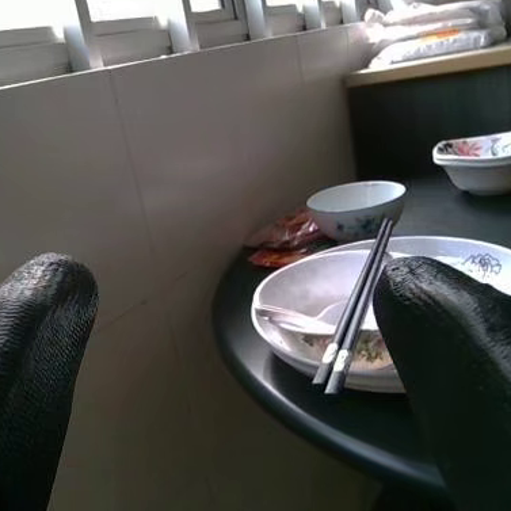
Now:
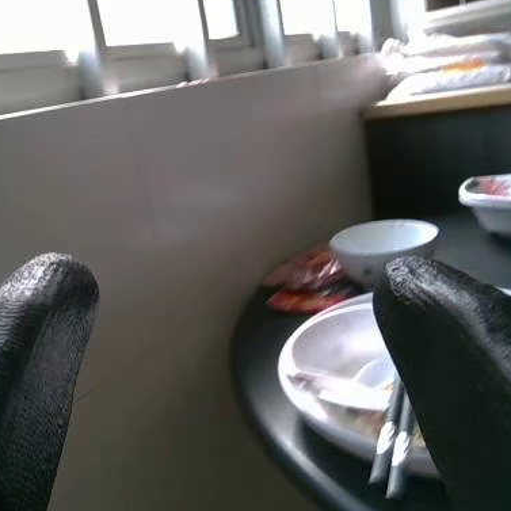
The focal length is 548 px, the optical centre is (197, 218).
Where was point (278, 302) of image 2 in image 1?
[259, 260]
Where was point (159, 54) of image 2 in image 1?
[143, 28]
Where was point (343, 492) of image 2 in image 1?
[303, 411]
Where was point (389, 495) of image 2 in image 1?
[324, 395]
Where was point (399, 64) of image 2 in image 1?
[381, 32]
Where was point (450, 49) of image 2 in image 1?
[428, 17]
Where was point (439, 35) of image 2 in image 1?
[419, 4]
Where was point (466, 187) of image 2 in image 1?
[439, 149]
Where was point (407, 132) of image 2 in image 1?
[387, 98]
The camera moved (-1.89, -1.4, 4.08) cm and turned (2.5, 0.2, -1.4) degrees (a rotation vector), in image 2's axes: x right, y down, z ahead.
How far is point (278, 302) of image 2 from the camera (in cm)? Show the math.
Match in image 1: (259, 260)
Lens distortion: small
Without the rotation = (259, 260) rotated by (-2.5, -0.2, 1.4) degrees = (256, 286)
Disparity in x = 256 - 278 = -22 px
Pixels from centre = 256 - 197 = 59 px
Depth = (focal length × move right - pixels from centre × move ahead) / disparity = (548 × (-1.89) - 59 × 4.08) / (-22) = (-1035.72 - 240.72) / (-22) = -1276.44 / (-22) = 58.0 cm
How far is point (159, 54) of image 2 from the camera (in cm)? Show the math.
Match in image 1: (143, 28)
Lens distortion: small
Without the rotation = (143, 28) rotated by (-2.5, -0.2, 1.4) degrees = (146, 53)
Disparity in x = 146 - 159 = -13 px
Pixels from centre = 146 - 197 = -51 px
Depth = (focal length × move right - pixels from centre × move ahead) / disparity = (548 × (-1.89) - (-51) × 4.08) / (-13) = (-1035.72 - (-208.08)) / (-13) = -827.64 / (-13) = 63.7 cm
